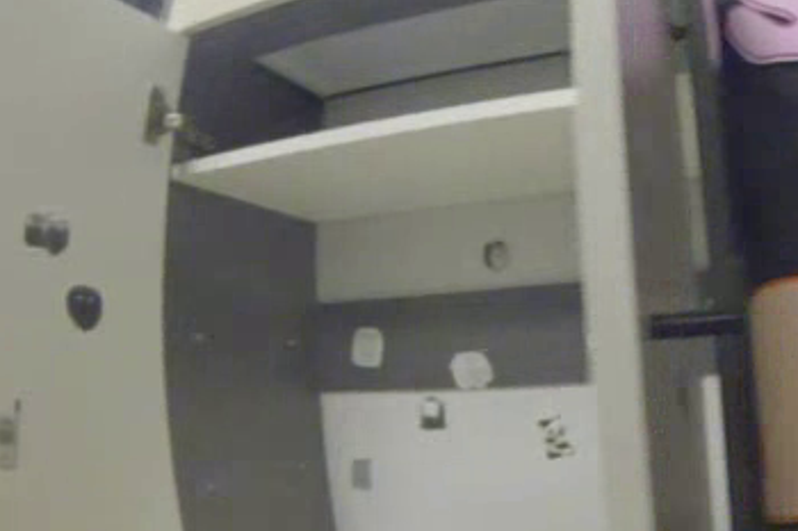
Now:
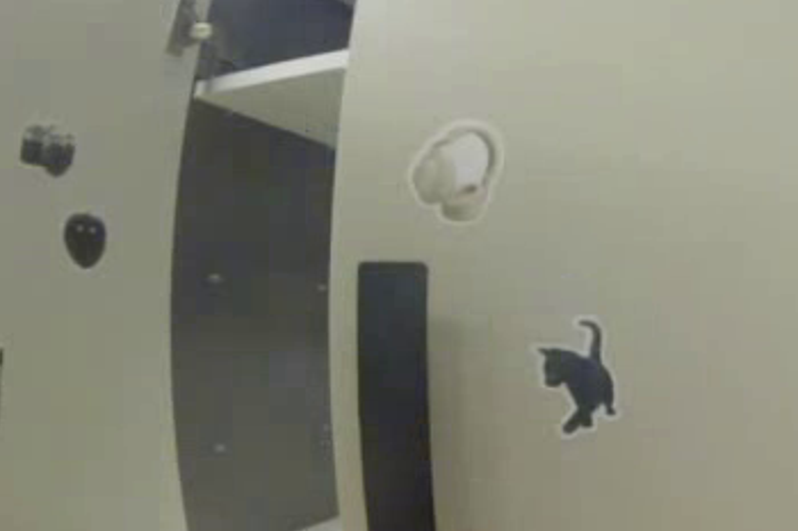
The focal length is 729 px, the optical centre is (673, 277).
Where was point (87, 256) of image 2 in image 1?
[87, 321]
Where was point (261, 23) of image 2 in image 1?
[224, 110]
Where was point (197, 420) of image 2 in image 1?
[191, 460]
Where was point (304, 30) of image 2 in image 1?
[263, 114]
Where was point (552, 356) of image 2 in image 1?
moved
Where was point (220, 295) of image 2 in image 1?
[204, 350]
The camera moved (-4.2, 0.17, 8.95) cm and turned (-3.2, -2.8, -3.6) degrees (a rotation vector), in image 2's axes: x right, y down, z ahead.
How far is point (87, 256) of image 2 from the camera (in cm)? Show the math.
Same point in image 1: (87, 321)
Lens distortion: too large to triangulate
Depth ≈ 38.9 cm
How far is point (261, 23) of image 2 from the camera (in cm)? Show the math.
Same point in image 1: (224, 110)
Lens distortion: too large to triangulate
Depth ≈ 56.2 cm
